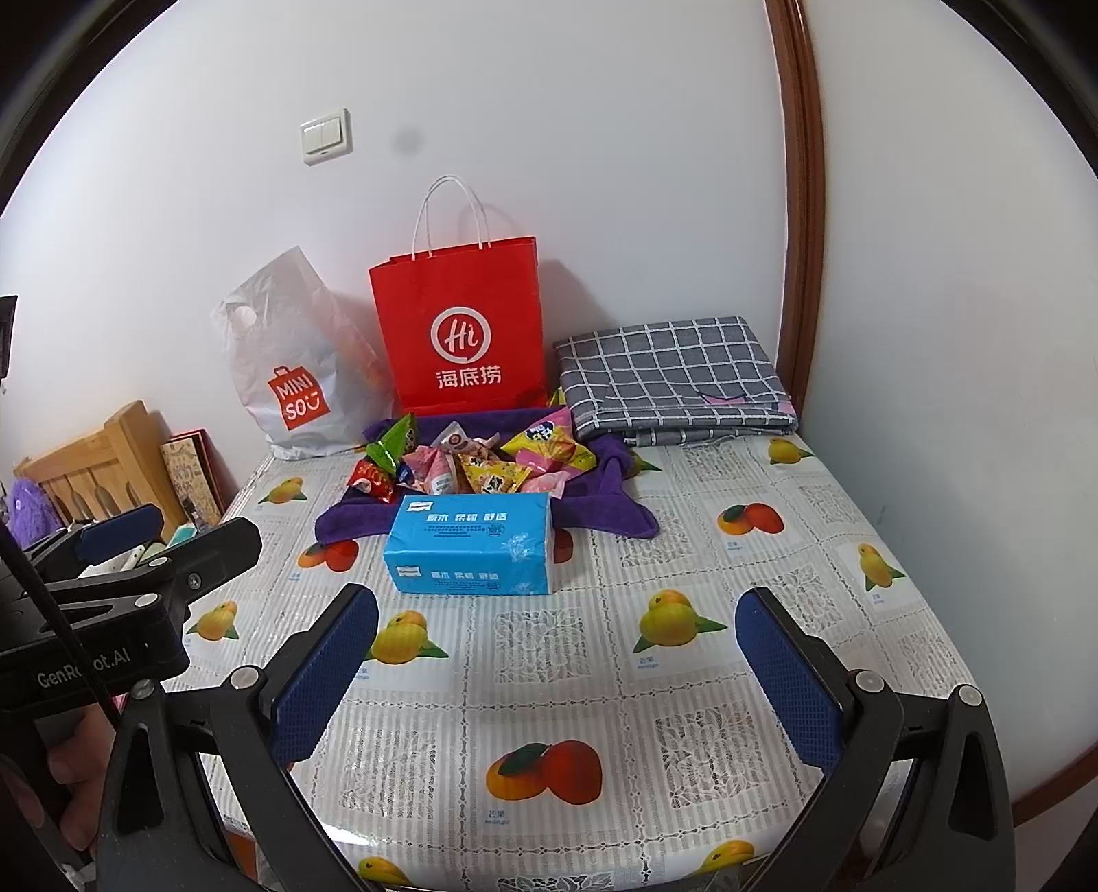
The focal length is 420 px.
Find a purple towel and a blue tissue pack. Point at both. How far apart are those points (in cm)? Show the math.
Purple towel: pixel (596, 503), depth ~ 44.2 cm
Blue tissue pack: pixel (447, 543), depth ~ 36.9 cm
Gap in the image plane ~ 14.4 cm
Depth gap = 44.2 - 36.9 = 7.3 cm
Distance = sqrt(gap in the image plane**2 + depth gap**2) = sqrt(14.4**2 + 7.3**2) = 16.1 cm
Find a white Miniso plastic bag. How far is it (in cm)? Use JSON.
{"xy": [310, 379], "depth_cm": 53.4}
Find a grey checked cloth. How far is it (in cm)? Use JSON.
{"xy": [692, 379], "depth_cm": 62.7}
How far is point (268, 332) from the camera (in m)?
0.457
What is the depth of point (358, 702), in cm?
29.0
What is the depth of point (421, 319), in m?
0.536
